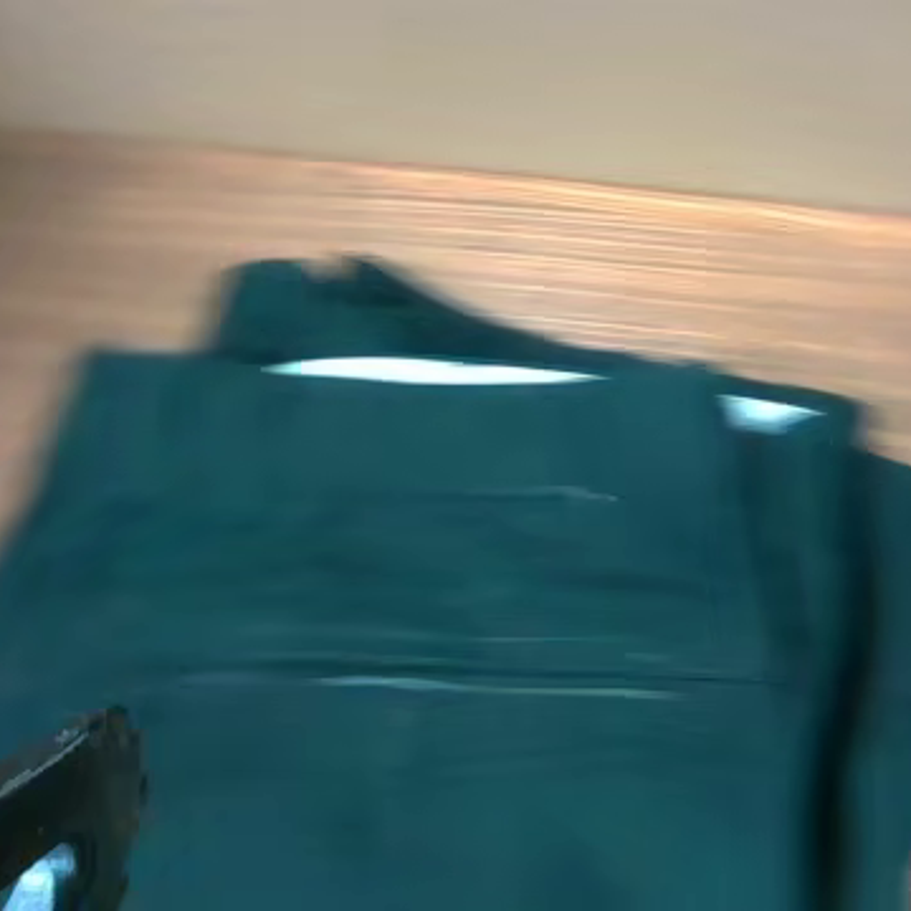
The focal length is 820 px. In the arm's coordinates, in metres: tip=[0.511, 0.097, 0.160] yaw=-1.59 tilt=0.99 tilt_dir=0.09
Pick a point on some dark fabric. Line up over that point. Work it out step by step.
Dark fabric: at (535, 644)
Going straight down, the gripper lands at: (623, 856)
Offset right in the image ≈ -0.027 m
Offset up in the image ≈ 0.064 m
Image right, in the arm's axes = (cos(yaw), sin(yaw)) = (cos(-1.59), sin(-1.59)) = (-0.019, -1.000)
Image up, in the arm's axes = (-sin(yaw), cos(yaw)) = (1.000, -0.019)
Move = offset right × image right + offset up × image up = -0.027 × (-0.019, -1.000) + 0.064 × (1.000, -0.019) = (0.065, 0.026) m
Goal = tip + move = (0.511, 0.097) + (0.065, 0.026) = (0.576, 0.123) m
Length of the move = √(0.065² + 0.026²) = 0.070 m
Already lined up (within 0.02 m)? 0.070 ≥ 0.02, so no
